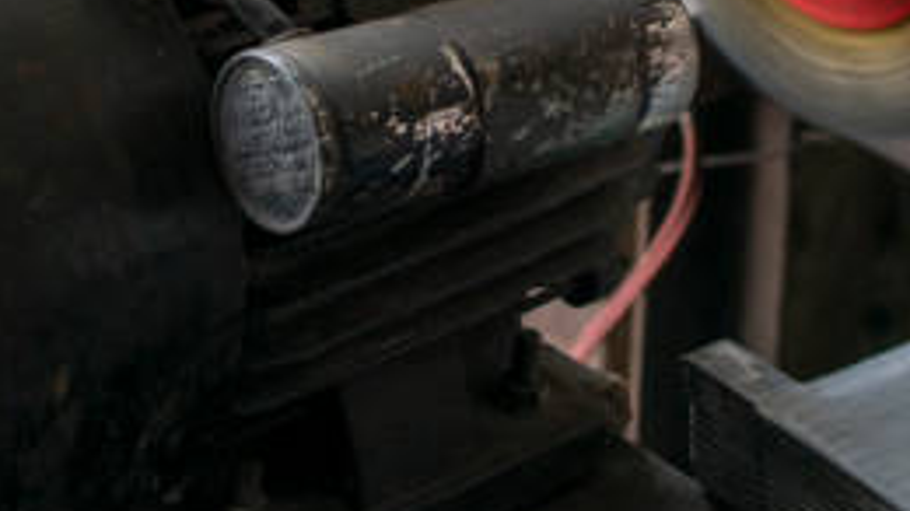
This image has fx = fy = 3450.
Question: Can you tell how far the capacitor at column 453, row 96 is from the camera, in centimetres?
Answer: About 88.1 centimetres.

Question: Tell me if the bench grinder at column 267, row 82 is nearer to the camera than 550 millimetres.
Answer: no

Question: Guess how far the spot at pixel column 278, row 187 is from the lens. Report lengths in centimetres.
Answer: Roughly 86.6 centimetres from the viewpoint.

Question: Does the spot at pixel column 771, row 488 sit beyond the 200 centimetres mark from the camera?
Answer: no

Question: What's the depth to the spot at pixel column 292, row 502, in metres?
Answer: Estimated at 0.955 metres.

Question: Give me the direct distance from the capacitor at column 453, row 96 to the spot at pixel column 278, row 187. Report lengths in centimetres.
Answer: Roughly 5.2 centimetres in a straight line.

